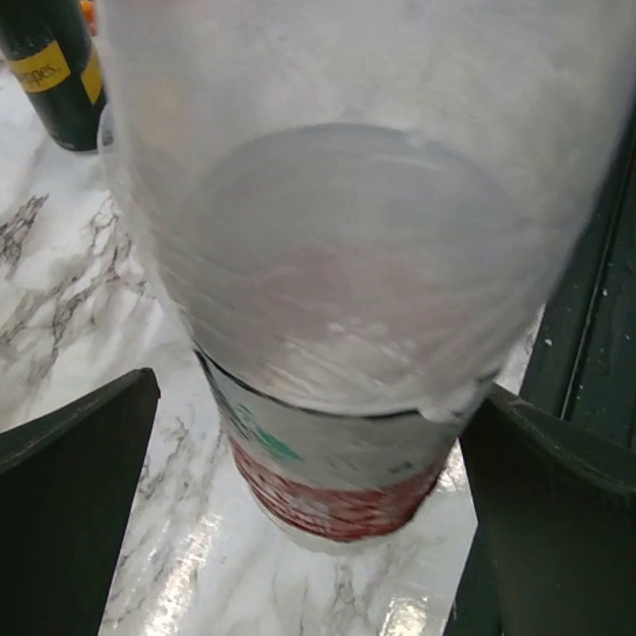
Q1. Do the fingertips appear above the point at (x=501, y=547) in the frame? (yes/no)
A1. yes

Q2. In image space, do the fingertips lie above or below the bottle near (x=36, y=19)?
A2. below

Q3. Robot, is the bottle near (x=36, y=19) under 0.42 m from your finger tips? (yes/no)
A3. yes

